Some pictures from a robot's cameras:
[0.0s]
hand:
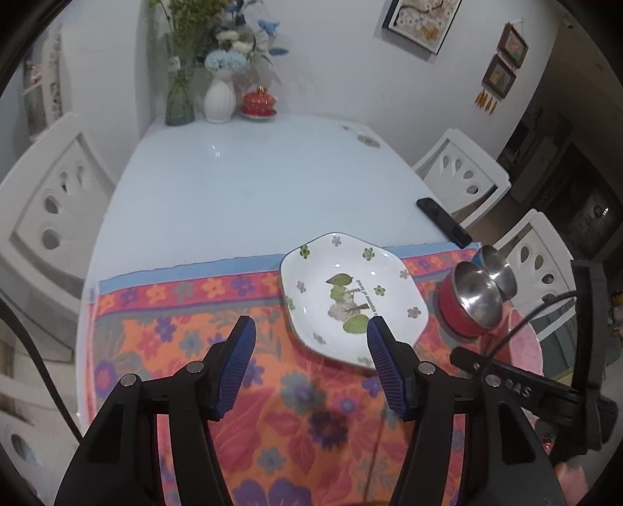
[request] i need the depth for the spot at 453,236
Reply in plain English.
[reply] In this image, the depth of the spot at 453,236 is roughly 47.0 centimeters.
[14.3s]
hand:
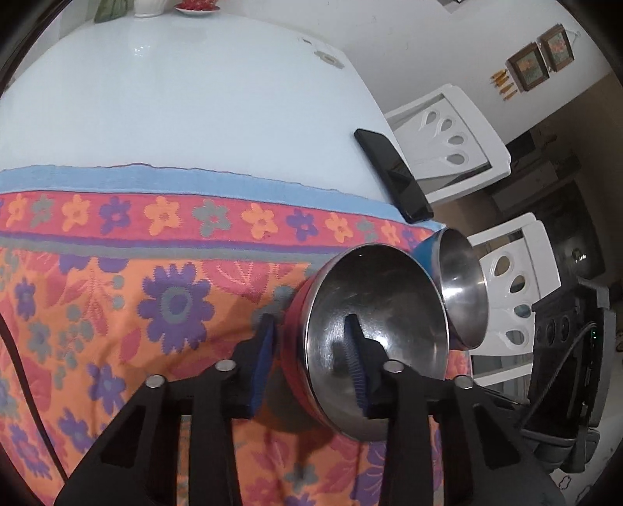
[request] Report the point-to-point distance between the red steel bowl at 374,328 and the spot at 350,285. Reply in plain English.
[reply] The estimated distance from the spot at 350,285 to the red steel bowl at 374,328 is 3.8 centimeters.
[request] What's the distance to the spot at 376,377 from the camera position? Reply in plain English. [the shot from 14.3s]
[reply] The depth of the spot at 376,377 is 7.5 centimeters.
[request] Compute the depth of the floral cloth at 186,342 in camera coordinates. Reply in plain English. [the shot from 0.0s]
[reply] From where the picture was taken, the floral cloth at 186,342 is about 22.2 centimeters away.
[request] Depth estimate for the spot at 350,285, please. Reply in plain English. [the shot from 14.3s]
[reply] The spot at 350,285 appears at a camera distance of 15.4 centimeters.
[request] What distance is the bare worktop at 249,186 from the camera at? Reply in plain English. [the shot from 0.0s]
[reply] The bare worktop at 249,186 is at a depth of 41.2 centimeters.
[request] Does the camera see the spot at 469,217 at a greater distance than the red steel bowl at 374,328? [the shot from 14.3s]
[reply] yes
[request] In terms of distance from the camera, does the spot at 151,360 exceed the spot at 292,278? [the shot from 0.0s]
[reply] no
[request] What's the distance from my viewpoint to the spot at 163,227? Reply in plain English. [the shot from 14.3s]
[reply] The depth of the spot at 163,227 is 14.2 centimeters.
